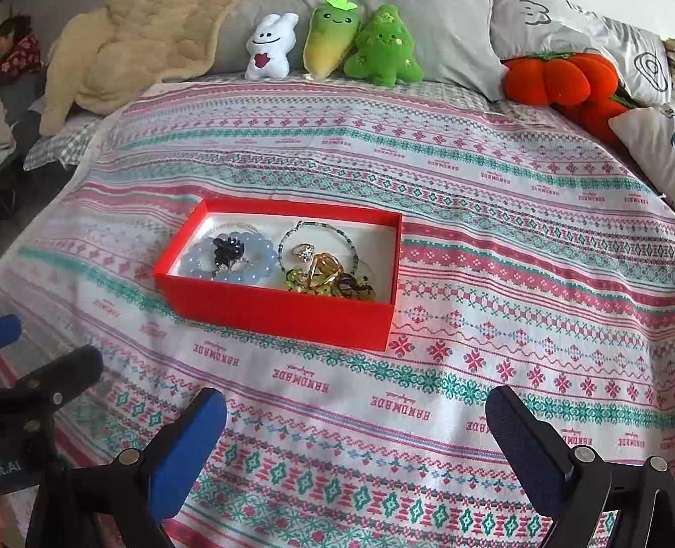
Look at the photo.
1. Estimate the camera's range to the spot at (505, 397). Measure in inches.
3.4 inches, roughly.
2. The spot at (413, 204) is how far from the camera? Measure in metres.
About 0.309 metres from the camera.
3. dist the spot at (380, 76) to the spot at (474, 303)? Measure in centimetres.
Roughly 53.4 centimetres in a straight line.
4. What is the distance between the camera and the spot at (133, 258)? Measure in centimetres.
Close to 27.1 centimetres.
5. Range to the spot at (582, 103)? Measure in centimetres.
About 47.5 centimetres from the camera.
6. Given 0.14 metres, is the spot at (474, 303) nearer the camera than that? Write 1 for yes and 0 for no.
0
